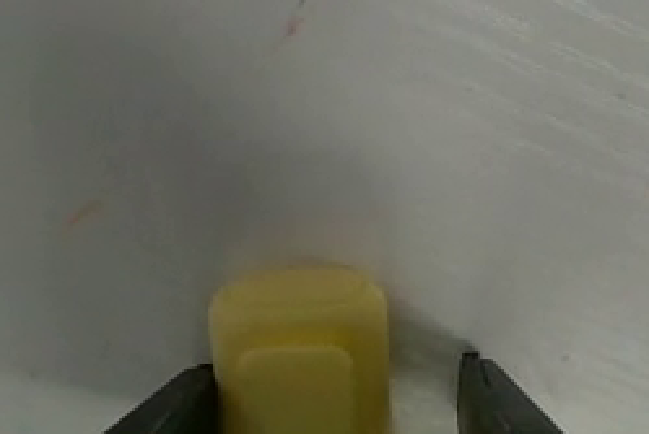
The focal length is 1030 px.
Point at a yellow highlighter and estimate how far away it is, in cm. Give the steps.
Position in the image: (302, 346)
Opposite edges: (223, 430), (387, 427)
Size in the image = sqrt((387 - 223)**2 + (430 - 427)**2) = 164 px
Physical size ~ 2.2 cm
Depth = focal length * physical size / size in the image = 1030 * 2.2 / 164 = 13.8 cm
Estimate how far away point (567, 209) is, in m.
0.139
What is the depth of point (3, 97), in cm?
13.2
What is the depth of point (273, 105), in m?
0.133
